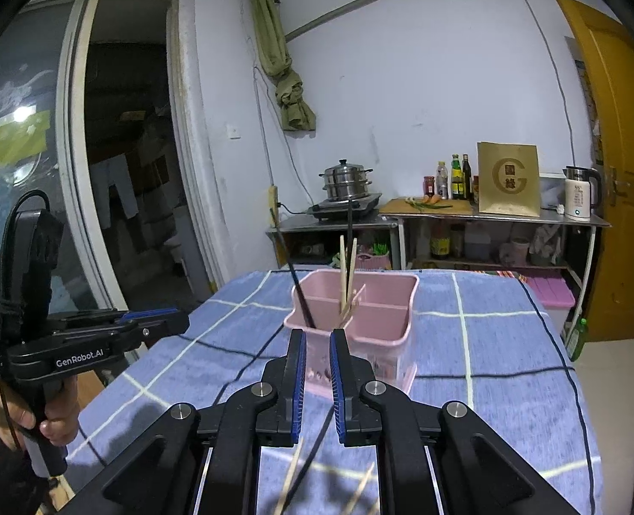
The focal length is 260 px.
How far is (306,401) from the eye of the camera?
1.001 ft

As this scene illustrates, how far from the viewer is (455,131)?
4.079 ft

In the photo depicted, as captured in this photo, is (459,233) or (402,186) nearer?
(459,233)

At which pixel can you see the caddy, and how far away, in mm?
(360,310), 294 mm

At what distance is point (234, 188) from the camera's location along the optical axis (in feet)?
4.190

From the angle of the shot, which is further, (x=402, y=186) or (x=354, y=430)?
(x=402, y=186)

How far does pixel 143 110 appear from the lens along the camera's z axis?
2199 mm

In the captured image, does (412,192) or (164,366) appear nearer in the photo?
(164,366)

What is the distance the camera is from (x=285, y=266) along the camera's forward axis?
1597 millimetres

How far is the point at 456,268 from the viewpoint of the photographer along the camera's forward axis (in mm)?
1436

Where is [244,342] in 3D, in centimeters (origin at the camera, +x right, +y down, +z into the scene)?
(-13.4, 15.4, 45.3)

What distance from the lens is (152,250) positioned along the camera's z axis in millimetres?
3108

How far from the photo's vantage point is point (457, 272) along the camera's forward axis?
53.9 cm

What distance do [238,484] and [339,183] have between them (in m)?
1.405

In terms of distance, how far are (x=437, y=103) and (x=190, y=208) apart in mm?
1528

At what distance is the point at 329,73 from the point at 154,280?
3.170 meters

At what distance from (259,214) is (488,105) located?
149.3cm

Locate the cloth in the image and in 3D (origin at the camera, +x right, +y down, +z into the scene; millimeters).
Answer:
(509, 369), at (264, 148, 263)

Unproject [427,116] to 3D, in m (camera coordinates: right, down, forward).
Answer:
(0.646, -0.838, 1.292)
